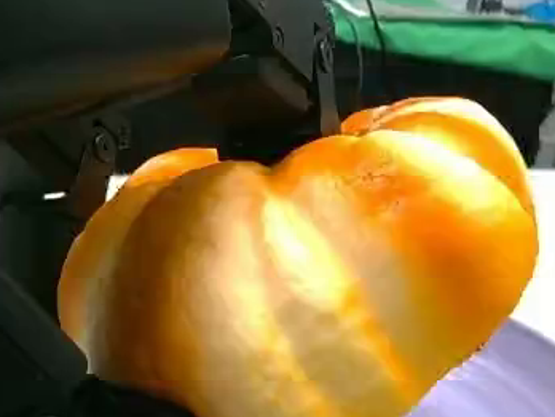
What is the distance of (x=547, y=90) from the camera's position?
0.867m

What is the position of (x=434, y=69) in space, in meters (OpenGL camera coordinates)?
(0.201, 0.179, -0.828)

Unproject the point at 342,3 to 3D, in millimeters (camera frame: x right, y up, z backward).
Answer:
(91, 293, -915)

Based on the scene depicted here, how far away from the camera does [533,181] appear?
1.835 feet

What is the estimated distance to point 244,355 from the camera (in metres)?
0.097

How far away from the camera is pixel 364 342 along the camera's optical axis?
10.2 cm

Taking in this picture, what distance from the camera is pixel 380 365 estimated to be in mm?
104

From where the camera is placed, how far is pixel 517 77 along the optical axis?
0.852 metres

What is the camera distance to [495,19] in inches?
33.55

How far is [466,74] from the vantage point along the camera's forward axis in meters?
0.836

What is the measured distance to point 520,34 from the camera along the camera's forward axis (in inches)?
32.69
